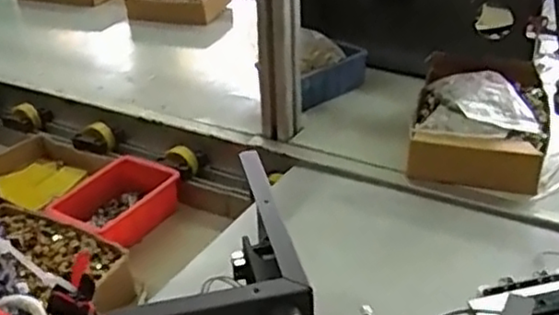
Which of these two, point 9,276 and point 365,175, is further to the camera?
point 365,175

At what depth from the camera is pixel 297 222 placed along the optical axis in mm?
720

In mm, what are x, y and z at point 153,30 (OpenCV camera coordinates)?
(-239, -240, 1293)

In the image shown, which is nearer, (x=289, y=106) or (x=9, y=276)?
(x=9, y=276)

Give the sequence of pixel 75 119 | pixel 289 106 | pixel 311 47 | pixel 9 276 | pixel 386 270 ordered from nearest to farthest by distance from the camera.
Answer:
pixel 9 276 → pixel 386 270 → pixel 289 106 → pixel 311 47 → pixel 75 119

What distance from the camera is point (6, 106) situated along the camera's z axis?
3.504 ft

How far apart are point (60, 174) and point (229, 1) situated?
554 mm

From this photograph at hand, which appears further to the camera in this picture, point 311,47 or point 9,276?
point 311,47

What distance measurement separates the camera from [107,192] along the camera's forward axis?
0.87 meters

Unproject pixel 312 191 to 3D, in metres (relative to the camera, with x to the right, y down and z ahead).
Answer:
(0.037, 0.038, 0.775)

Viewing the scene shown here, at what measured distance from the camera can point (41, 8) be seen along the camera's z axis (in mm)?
1445

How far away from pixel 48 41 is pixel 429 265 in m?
0.99

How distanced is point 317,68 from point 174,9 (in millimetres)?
470

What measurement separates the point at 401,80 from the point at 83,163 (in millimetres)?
458

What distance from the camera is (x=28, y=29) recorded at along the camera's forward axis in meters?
1.38

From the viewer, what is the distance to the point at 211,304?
412 millimetres

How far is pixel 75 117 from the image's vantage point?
1050 millimetres

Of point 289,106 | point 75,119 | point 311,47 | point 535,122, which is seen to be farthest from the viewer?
point 75,119

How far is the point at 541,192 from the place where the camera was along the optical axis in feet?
2.44

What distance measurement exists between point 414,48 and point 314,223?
0.45 metres

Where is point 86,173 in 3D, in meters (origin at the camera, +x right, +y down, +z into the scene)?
(-0.265, 0.022, 0.933)

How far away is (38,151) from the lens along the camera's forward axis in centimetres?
97.1

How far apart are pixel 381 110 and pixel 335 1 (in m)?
0.22
